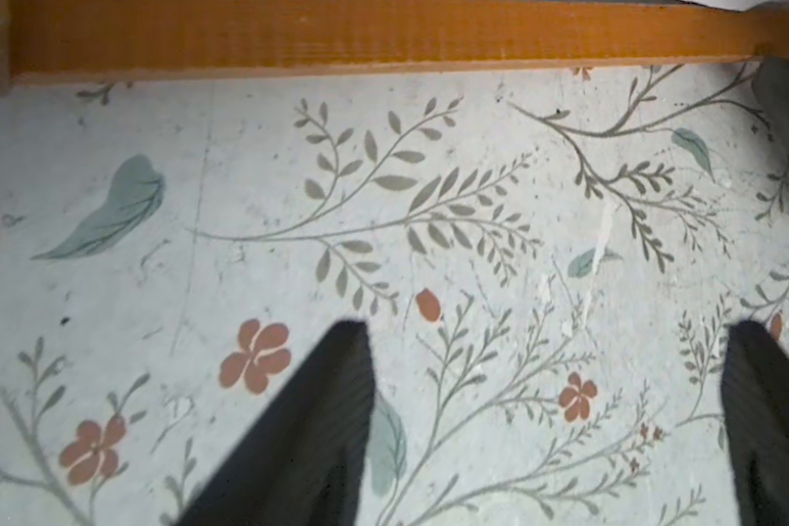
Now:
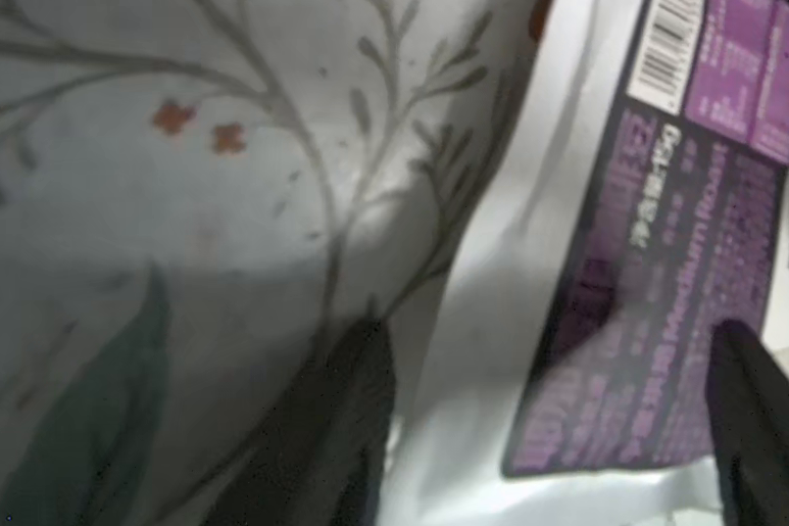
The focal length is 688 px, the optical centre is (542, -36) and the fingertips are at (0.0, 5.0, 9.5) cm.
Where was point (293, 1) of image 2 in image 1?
[122, 497]
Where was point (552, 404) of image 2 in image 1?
out of view
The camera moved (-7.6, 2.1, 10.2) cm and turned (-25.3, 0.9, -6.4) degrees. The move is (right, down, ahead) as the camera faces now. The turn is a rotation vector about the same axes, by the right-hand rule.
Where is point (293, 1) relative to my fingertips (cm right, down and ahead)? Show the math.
Same point in image 1: (122, 497)
Lens distortion: small, but non-square pixels can throw off triangulation
Depth by eye ≈ 8.2 cm
Right of the camera = (x - centre x) · depth / focal length = (293 - 542) · 8.2 / 688 = -3.0 cm
Down from the camera = (y - centre y) · depth / focal length = (1 - (-36)) · 8.2 / 688 = 0.4 cm
Offset = (right, down, depth) - fingertips = (-3.0, 0.4, 8.2) - (0.0, 5.0, 9.5) = (-3.0, -4.6, -1.3) cm
Would the fingertips close on that exact spot? no
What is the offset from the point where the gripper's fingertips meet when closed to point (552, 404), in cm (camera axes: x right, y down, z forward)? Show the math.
Same point in image 1: out of view, so can't triangulate
Depth by eye ≈ 11.3 cm
Right of the camera ≈ 0.2 cm
Down from the camera ≈ 6.8 cm
Offset = (right, down, depth) - fingertips = (0.2, 6.8, 11.3) - (0.0, 5.0, 9.5) = (0.2, 1.8, 1.8) cm
Would the fingertips close on that exact spot? no
